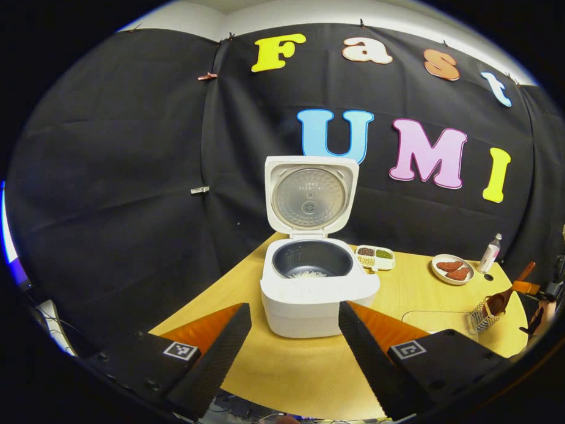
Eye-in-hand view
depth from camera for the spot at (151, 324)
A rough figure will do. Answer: 70 centimeters.
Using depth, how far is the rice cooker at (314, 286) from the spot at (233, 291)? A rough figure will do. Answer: 32 centimeters.
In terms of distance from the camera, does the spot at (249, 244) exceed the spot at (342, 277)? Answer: Yes.
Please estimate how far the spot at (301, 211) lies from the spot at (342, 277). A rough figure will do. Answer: 25 centimeters.
